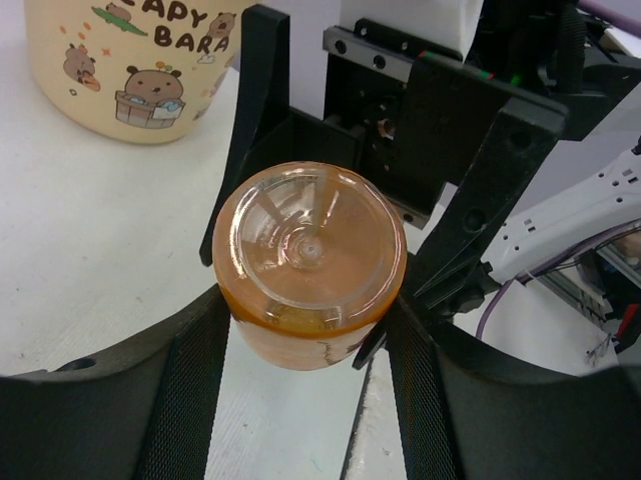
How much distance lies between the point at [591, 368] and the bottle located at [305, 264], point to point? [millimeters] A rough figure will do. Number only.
930
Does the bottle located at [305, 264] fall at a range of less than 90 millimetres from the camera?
No
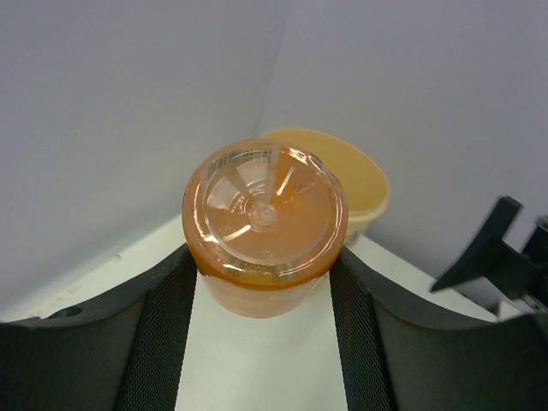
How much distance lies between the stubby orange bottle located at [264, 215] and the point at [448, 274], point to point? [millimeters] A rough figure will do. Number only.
299
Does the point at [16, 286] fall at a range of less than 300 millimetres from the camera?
No
